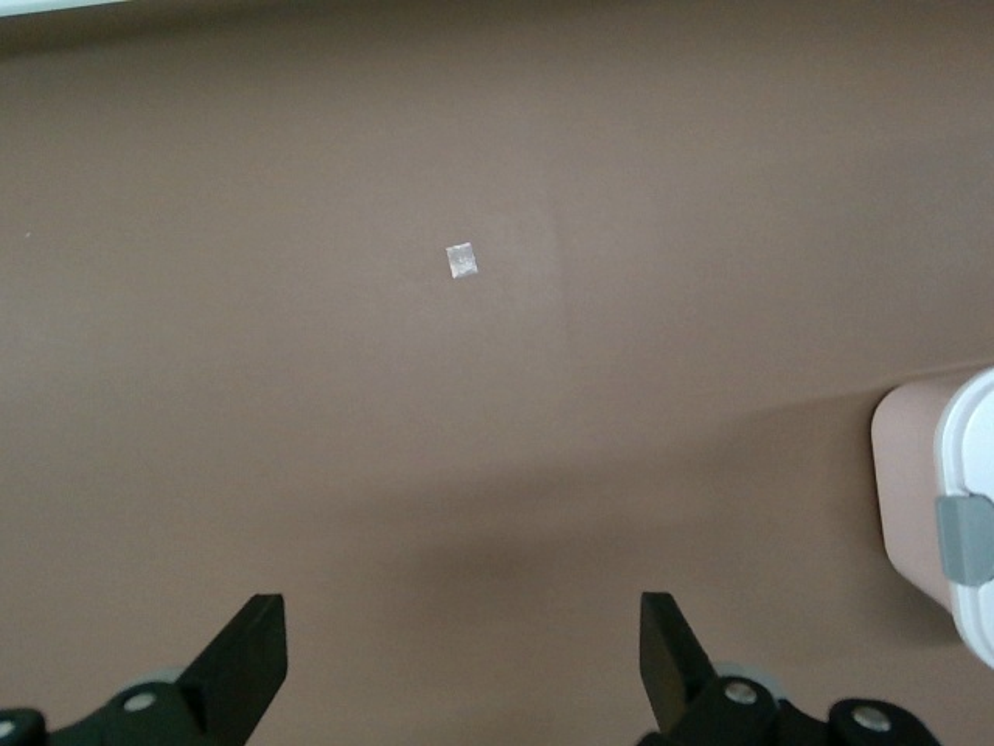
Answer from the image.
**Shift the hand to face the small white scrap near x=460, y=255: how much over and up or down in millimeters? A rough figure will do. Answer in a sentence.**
Move 29 millimetres left and 143 millimetres up to align with the small white scrap near x=460, y=255.

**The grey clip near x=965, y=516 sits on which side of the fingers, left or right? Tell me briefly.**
Pretty sure it's right.

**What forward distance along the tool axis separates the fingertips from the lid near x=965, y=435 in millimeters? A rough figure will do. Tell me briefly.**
268 millimetres in the pointing direction.

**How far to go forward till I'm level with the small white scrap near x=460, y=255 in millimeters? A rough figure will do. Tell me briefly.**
418 millimetres from the fingertips.

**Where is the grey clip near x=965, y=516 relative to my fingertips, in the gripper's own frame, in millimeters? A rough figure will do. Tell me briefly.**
You'd move 342 millimetres right, 59 millimetres down and 259 millimetres forward.

